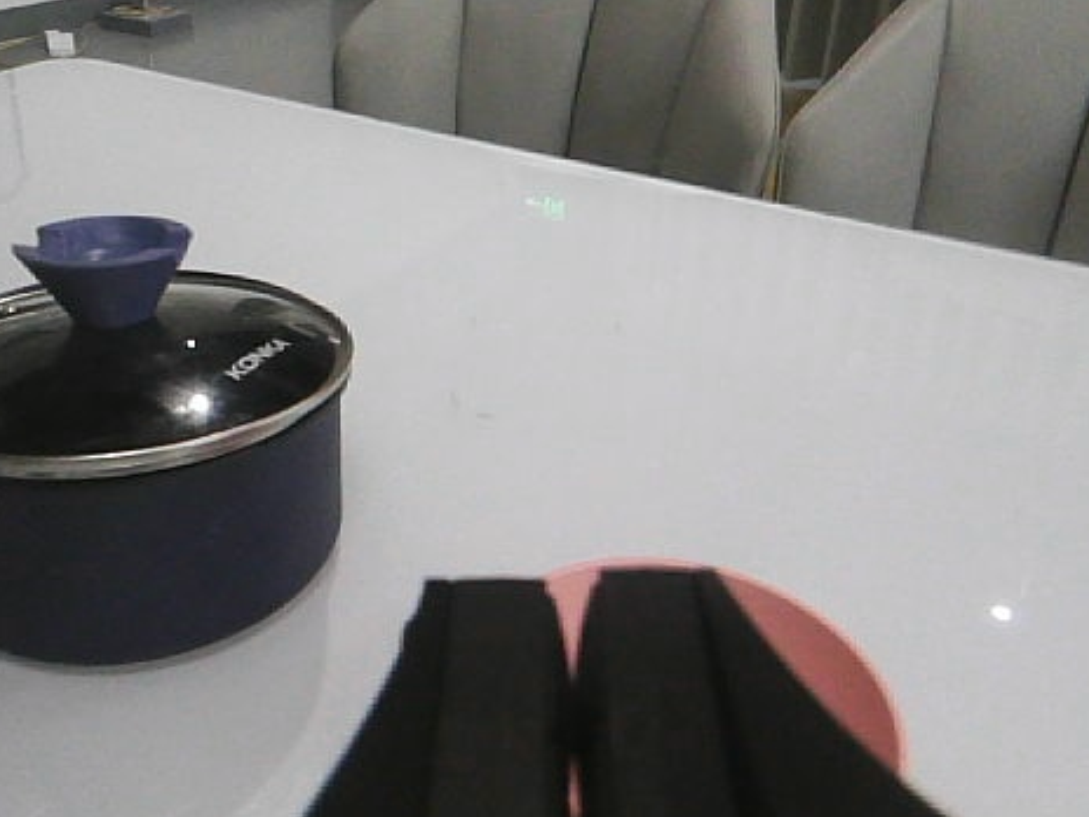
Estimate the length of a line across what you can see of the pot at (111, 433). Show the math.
Physical size ≈ 16.7 cm
Opposite edges: (25, 654), (172, 221)
Apparent size = √((172 - 25)² + (654 - 221)²) = 457 px
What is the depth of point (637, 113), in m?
1.217
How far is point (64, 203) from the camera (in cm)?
82.4
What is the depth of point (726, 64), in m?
1.119
